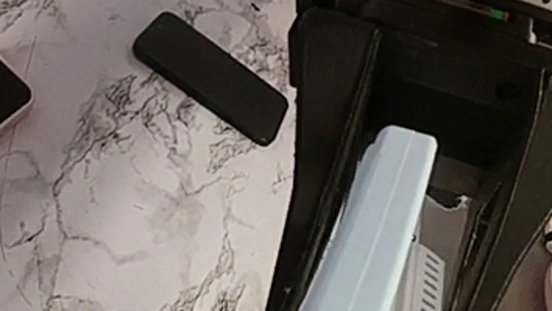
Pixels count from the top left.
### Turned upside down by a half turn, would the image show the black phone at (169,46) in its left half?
no

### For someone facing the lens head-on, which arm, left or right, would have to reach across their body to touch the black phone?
left

